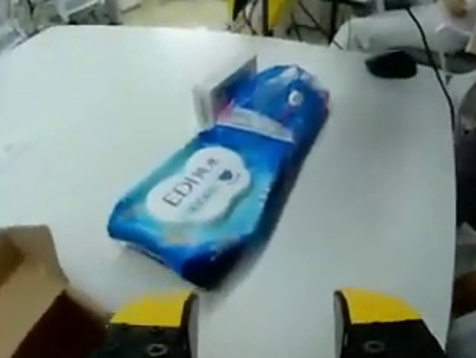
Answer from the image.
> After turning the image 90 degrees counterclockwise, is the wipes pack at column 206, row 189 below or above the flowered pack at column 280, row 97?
Below.
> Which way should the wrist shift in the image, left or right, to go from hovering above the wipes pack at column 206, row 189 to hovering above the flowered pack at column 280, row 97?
Right.
